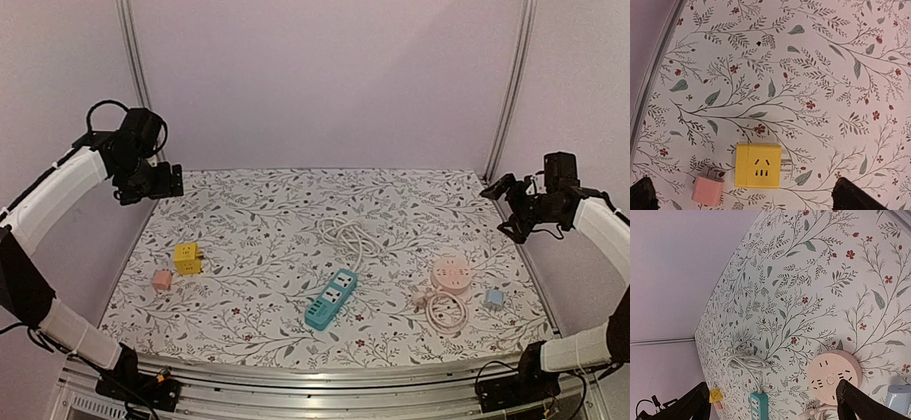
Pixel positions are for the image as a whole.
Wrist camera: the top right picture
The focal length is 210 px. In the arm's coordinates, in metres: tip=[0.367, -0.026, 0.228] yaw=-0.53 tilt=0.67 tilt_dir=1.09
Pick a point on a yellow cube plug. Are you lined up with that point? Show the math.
Yellow cube plug: pixel (759, 165)
Going straight down, the gripper lands at: (748, 157)
Gap right in the picture ≈ 0.013 m
Gap up in the picture ≈ -0.011 m
Picture right, in the arm's axes = (cos(yaw), sin(yaw)) = (cos(-0.53), sin(-0.53)) = (0.863, -0.506)
Picture up, in the arm's axes = (-sin(yaw), cos(yaw)) = (0.506, 0.863)
Move = gap right × picture right + gap up × picture up = 0.013 × (0.863, -0.506) + (-0.011) × (0.506, 0.863) = (0.006, -0.016) m
Target = tip + move = (0.367, -0.026) + (0.006, -0.016) = (0.373, -0.042) m
Length of the move = √(0.006² + (-0.016)²) = 0.017 m
Lined up (within 0.02 m)? 0.017 < 0.02, so yes
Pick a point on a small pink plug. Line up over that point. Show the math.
Small pink plug: pixel (708, 190)
Going straight down, the gripper lands at: (748, 157)
Gap right in the picture ≈ -0.058 m
Gap up in the picture ≈ -0.055 m
Picture right, in the arm's axes = (cos(yaw), sin(yaw)) = (cos(-0.53), sin(-0.53)) = (0.863, -0.506)
Picture up, in the arm's axes = (-sin(yaw), cos(yaw)) = (0.506, 0.863)
Move = gap right × picture right + gap up × picture up = -0.058 × (0.863, -0.506) + (-0.055) × (0.506, 0.863) = (-0.078, -0.018) m
Target = tip + move = (0.367, -0.026) + (-0.078, -0.018) = (0.289, -0.044) m
Length of the move = √((-0.078)² + (-0.018)²) = 0.080 m
Lined up already (within 0.02 m)? 0.080 ≥ 0.02, so no
